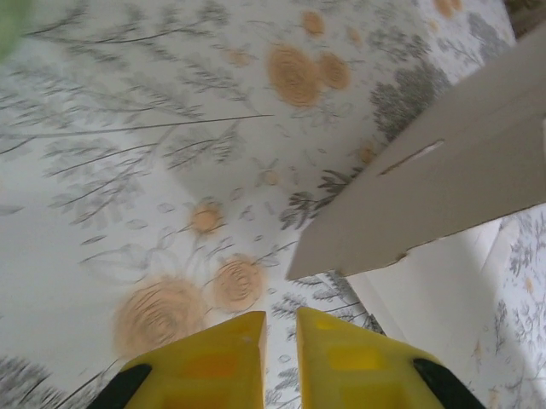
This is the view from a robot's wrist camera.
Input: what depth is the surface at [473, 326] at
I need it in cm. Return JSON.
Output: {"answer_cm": 28.6}
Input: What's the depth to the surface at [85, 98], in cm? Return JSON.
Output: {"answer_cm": 15.0}
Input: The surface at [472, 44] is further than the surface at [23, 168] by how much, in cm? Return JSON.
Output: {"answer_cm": 27.9}
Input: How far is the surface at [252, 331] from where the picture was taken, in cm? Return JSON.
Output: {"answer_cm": 7.8}
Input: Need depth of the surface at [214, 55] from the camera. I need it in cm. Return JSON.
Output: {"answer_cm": 19.4}
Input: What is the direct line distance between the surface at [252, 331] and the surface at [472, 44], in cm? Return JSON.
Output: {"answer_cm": 47.6}
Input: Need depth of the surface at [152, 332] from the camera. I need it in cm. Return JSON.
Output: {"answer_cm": 14.6}
